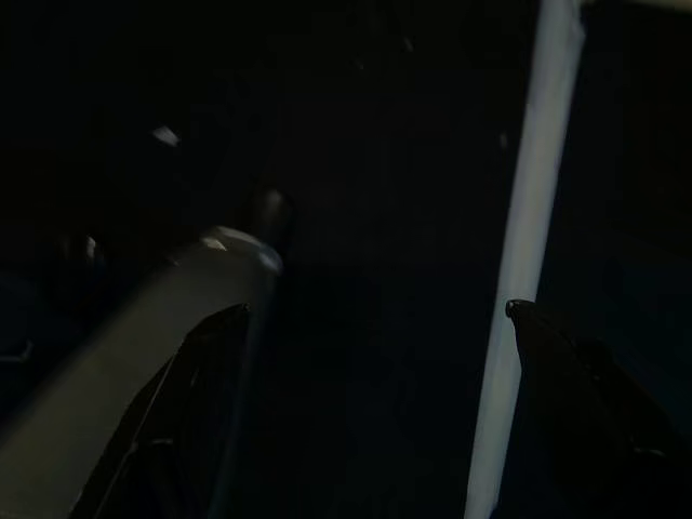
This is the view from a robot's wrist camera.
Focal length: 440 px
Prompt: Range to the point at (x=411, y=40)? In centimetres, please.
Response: About 59.8 cm

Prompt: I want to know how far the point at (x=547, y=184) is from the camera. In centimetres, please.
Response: About 59.5 cm

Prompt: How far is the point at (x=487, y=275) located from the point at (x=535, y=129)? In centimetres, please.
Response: About 21.2 cm

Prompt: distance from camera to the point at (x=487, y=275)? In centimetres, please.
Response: About 64.2 cm

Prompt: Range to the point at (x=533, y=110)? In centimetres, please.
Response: About 59.0 cm

